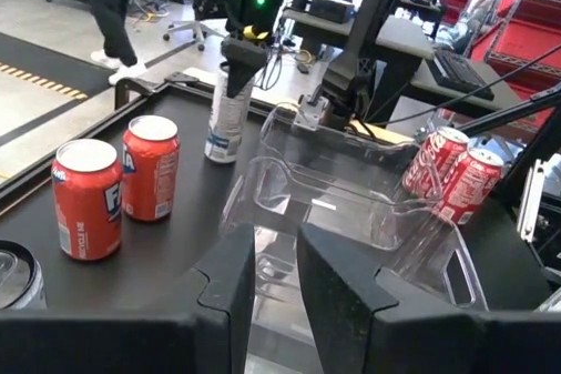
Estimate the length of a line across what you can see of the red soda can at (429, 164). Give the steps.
Physical size ≈ 13.0 cm
Endpoints: (410, 191), (456, 130)
Apparent size = √((456 - 410)² + (191 - 130)²) = 76 px
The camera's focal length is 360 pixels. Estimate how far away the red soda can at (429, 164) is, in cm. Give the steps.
Distance from the camera = focal length · physical size / apparent size = 360 · 13.0 / 76 = 61.6 cm
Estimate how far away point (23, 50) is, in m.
3.12
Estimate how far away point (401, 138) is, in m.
0.82
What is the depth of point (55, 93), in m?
2.62
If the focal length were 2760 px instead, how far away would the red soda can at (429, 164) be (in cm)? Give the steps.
Distance from the camera = focal length · physical size / apparent size = 2760 · 13.0 / 76 = 472.1 cm
